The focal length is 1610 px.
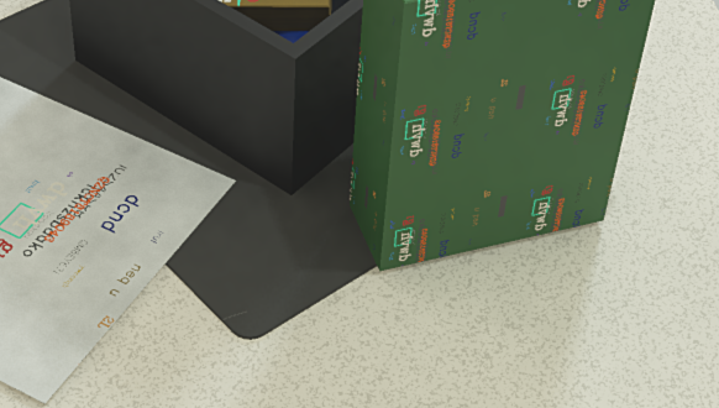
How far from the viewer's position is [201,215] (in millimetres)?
1044

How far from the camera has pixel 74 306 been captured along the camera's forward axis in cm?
98.7

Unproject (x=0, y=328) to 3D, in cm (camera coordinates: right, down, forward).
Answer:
(-21.6, 7.5, 97.2)

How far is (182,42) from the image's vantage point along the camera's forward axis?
40.98 inches

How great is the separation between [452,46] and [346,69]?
0.152 meters

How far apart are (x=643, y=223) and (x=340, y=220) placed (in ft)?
0.655

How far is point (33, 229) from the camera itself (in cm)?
102.8

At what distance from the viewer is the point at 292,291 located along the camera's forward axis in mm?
1004

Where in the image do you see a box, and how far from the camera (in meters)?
[497,76], 0.924 meters

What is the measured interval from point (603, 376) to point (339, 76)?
25.1 centimetres

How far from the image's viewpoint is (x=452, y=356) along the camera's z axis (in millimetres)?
979

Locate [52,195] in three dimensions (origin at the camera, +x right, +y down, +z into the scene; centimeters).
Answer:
(-20.0, -0.5, 104.9)

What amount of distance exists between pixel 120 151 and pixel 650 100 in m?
0.374

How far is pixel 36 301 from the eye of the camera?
0.988m

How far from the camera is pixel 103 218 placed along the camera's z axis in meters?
1.038
